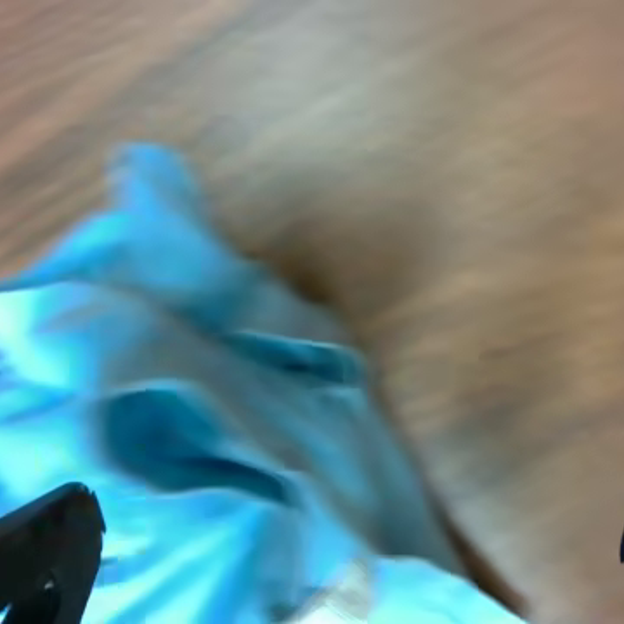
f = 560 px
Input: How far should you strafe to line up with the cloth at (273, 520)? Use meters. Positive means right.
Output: -0.026
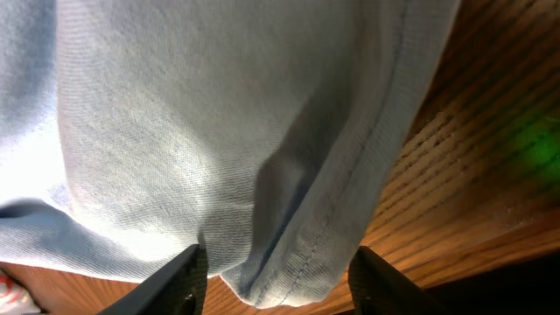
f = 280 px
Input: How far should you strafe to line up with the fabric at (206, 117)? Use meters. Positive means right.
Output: -0.019
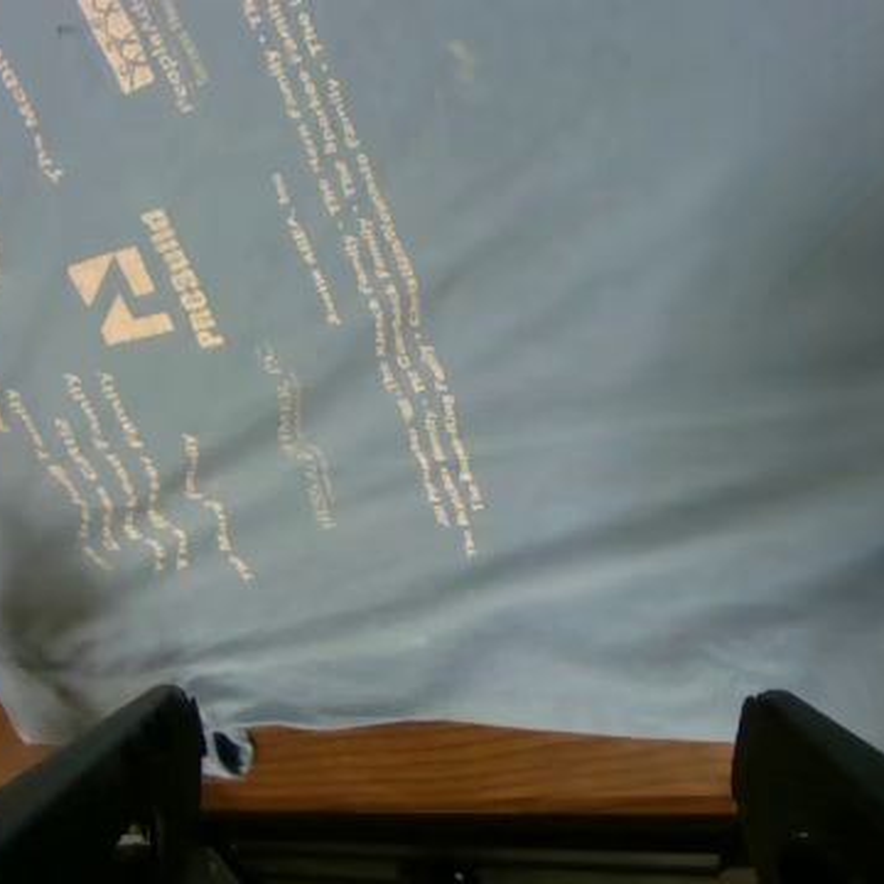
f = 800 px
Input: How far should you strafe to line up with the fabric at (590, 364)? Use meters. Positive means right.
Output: 0.039
